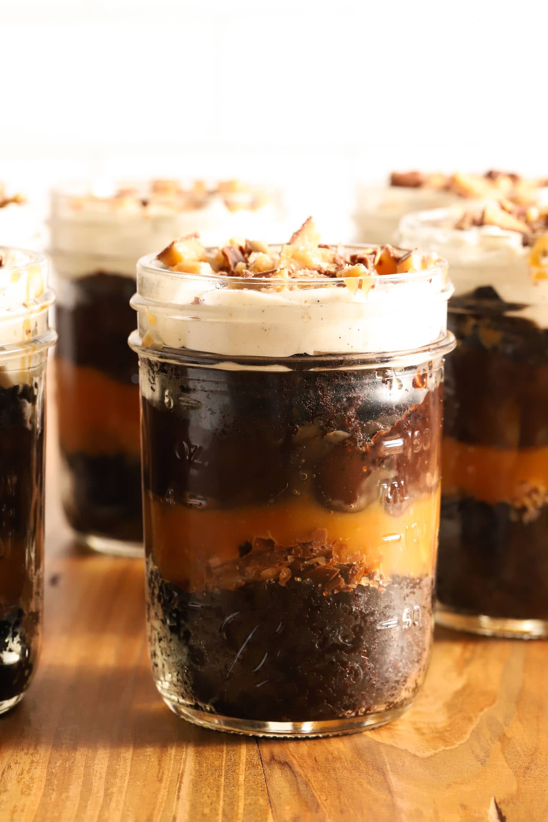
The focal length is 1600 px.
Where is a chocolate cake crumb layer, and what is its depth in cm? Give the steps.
Location: (287, 432)
Opposite edges: (144, 434), (440, 429)
Apparent span = √((440 − 144)² + (434 − 429)²) = 296 px
Real span ≈ 6.6 cm
Depth = focal length × real span / apparent span = 1600 × 6.6 / 296 = 35.7 cm
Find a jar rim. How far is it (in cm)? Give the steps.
Location: (298, 358)
Opposite edges: (138, 353), (456, 343)
Apparent span = √((456 − 138)² + (353 − 343)²) = 318 px
Real span ≈ 7.1 cm
Depth = focal length × real span / apparent span = 1600 × 7.1 / 318 = 35.7 cm
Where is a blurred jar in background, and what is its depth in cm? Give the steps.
Location: (106, 331)
Opposite edges: (80, 538), (152, 183)
Apparent span = √((152 − 80)² + (538 − 183)²) = 362 px
Real span ≈ 11.3 cm
Depth = focal length × real span / apparent span = 1600 × 11.3 / 362 = 49.9 cm
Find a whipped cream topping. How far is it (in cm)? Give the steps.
Location: (292, 302)
Opposite edges: (132, 302), (448, 297)
Apparent span = √((448 − 132)² + (302 − 297)²) = 316 px
Real span ≈ 7.0 cm
Depth = focal length × real span / apparent span = 1600 × 7.0 / 316 = 35.4 cm
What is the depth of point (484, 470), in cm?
42.8
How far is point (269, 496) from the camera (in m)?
0.357
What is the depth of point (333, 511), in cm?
35.9
